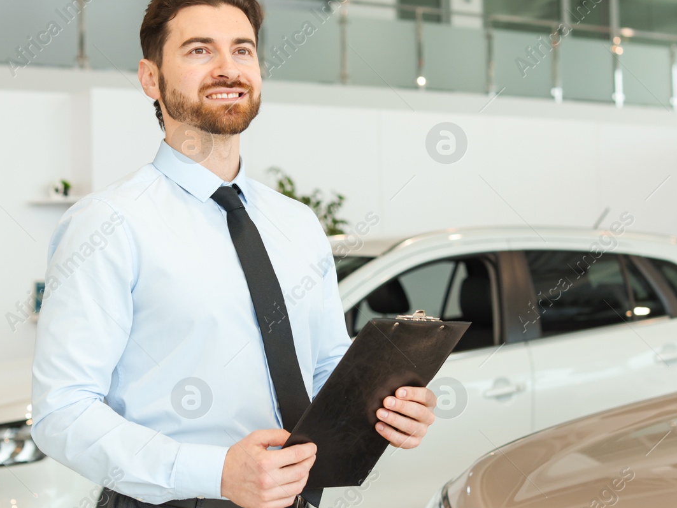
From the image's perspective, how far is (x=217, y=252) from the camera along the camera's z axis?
1347 millimetres

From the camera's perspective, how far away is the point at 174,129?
1.40 meters

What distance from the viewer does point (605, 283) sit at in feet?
11.3

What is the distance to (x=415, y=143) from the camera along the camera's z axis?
6.78 meters

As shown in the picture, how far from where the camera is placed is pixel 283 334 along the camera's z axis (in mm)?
1336

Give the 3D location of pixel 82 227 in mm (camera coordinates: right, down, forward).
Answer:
(-336, -34, 1250)

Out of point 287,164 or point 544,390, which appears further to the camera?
point 287,164

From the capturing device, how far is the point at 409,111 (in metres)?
7.00

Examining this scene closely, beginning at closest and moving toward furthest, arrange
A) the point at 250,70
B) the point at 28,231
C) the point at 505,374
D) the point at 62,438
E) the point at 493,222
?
the point at 62,438 < the point at 250,70 < the point at 505,374 < the point at 28,231 < the point at 493,222

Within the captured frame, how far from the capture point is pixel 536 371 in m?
3.13

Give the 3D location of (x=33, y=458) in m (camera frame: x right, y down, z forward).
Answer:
(-0.85, 0.57, 2.64)

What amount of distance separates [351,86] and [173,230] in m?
6.96

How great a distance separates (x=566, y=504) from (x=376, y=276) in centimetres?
147

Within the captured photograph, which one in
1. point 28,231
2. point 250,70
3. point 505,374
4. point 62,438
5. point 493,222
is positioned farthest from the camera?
point 493,222

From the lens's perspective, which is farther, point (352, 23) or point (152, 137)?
point (352, 23)

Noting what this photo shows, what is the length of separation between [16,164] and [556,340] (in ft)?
11.9

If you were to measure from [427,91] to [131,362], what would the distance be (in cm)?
744

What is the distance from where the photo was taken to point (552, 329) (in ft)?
10.7

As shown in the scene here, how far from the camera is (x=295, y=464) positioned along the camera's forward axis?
3.77 ft

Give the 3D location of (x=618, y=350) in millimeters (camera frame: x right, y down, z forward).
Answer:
(965, 332, 3309)

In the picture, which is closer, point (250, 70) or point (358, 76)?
point (250, 70)

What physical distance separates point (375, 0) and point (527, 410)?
8.44 meters

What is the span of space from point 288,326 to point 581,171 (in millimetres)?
6452
